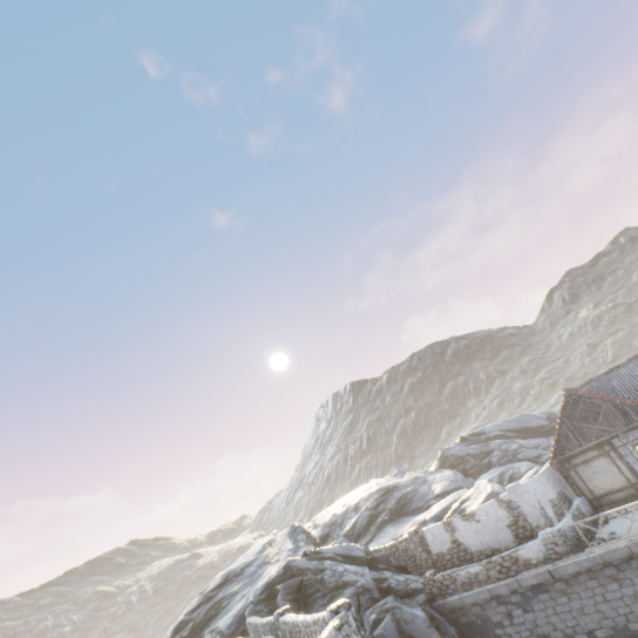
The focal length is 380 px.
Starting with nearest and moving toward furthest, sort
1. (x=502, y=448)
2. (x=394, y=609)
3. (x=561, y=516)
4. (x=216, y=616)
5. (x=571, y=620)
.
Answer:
(x=571, y=620) < (x=394, y=609) < (x=561, y=516) < (x=216, y=616) < (x=502, y=448)

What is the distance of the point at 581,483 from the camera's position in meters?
20.4

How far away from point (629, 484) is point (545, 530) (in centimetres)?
654

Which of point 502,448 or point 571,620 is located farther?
point 502,448

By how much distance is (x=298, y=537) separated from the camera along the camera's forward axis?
2672 cm

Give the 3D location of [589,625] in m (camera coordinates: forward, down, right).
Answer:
(14.56, 12.20, 10.64)

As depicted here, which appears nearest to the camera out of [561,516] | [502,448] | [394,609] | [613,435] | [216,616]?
[394,609]

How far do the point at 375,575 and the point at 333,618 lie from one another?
1085 cm

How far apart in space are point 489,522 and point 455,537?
203cm

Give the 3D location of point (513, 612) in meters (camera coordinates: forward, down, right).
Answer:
(16.18, 13.07, 8.54)

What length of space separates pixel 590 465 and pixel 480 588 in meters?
8.98

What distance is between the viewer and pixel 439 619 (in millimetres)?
17194

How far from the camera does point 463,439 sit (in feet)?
137

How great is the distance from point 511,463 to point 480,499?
12002 mm

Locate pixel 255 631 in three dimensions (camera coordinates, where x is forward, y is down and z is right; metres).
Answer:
(17.81, 15.82, -3.25)

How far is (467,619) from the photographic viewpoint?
56.4 ft

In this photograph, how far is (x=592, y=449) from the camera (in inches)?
801

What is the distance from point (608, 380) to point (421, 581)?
18.0m

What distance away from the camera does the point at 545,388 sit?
80023 mm

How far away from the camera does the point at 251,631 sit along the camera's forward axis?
720 inches

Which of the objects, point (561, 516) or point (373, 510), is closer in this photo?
point (561, 516)

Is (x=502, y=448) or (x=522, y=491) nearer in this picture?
(x=522, y=491)

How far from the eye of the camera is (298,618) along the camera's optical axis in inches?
523
